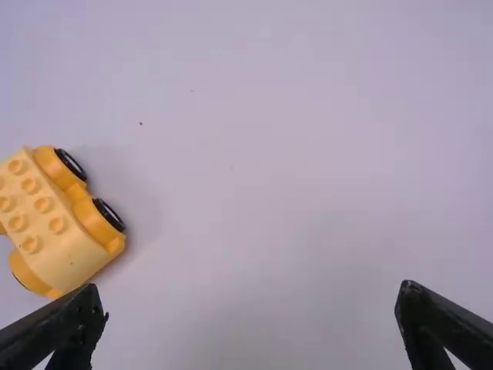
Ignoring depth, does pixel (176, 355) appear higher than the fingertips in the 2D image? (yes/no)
No.
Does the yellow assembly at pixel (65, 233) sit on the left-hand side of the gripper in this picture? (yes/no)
yes
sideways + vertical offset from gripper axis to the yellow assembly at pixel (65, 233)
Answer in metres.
It's 0.10 metres to the left and 0.02 metres down.
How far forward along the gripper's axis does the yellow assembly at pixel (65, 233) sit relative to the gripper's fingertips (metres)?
I'd say 0.07 metres.
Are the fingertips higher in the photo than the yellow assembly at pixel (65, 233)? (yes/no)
No.
